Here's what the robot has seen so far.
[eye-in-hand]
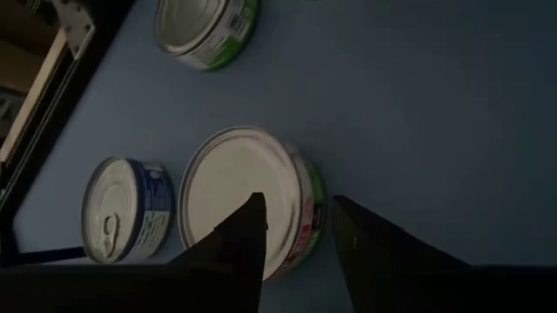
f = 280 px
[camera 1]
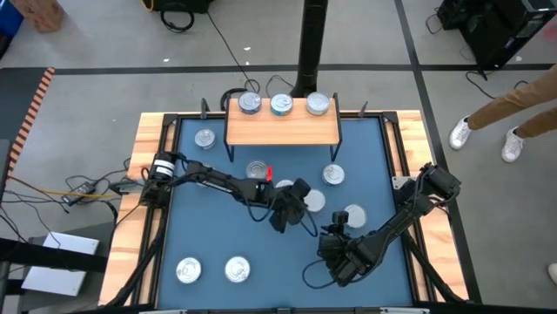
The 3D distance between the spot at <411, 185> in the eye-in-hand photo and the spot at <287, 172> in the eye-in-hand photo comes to 2 inches.
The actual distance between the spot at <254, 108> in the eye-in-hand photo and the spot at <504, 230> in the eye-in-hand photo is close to 6 inches.
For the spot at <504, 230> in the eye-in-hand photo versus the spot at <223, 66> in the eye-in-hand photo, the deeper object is the spot at <223, 66> in the eye-in-hand photo.
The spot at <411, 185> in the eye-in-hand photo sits 5 inches from the camera.
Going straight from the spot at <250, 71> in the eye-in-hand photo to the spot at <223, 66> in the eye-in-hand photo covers 1 inch.
